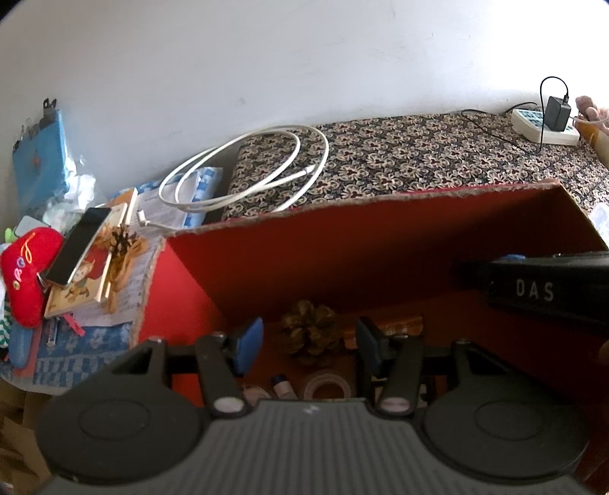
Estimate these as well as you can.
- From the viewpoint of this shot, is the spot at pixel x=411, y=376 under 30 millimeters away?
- No.
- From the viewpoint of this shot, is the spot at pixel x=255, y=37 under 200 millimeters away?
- No.
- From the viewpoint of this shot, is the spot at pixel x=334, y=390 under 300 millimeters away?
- Yes.
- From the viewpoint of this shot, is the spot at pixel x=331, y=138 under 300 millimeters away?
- No.
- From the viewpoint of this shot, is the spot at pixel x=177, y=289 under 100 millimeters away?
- No.
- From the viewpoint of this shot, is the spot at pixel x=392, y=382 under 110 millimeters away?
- Yes.
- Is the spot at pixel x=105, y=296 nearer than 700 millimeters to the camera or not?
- Yes.
